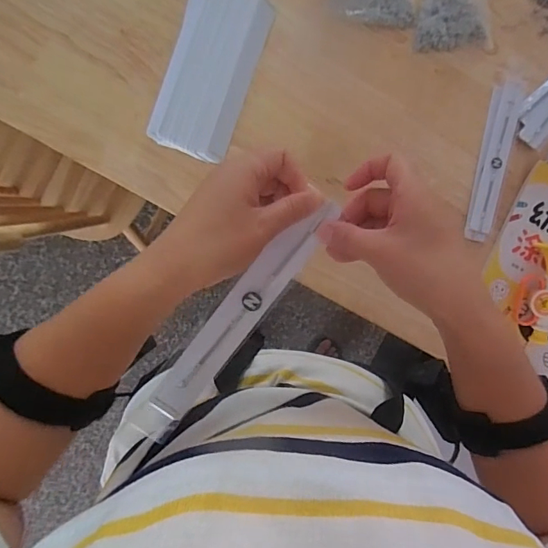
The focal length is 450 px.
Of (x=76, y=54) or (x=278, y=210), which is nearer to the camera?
(x=278, y=210)

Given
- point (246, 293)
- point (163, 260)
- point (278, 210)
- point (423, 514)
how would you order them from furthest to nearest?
point (246, 293) → point (278, 210) → point (163, 260) → point (423, 514)

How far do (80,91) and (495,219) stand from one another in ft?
1.776

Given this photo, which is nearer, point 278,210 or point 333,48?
point 278,210

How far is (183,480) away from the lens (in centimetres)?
22.1

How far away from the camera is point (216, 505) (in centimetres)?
20.7

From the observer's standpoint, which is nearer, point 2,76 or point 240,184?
point 240,184

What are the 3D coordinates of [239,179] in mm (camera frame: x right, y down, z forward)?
(-20, -58, 295)

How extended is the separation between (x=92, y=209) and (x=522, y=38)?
29.67 inches

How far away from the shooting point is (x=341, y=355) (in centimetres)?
124.9

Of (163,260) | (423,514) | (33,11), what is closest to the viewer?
(423,514)

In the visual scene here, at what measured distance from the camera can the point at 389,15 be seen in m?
0.587

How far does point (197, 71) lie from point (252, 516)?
0.505m

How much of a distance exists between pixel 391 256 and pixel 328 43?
16.75 inches

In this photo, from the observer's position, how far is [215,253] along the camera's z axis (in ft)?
0.931

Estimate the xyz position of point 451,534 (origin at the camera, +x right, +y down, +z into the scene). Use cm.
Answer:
(8.4, 12.4, 19.8)

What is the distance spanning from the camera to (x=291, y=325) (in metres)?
1.263

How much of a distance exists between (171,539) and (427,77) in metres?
0.600

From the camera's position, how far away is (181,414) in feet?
1.193

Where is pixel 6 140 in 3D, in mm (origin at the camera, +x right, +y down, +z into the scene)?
(-458, -228, 868)

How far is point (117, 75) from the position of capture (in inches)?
23.06

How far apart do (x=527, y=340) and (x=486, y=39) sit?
0.402 metres

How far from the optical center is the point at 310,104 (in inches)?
23.47
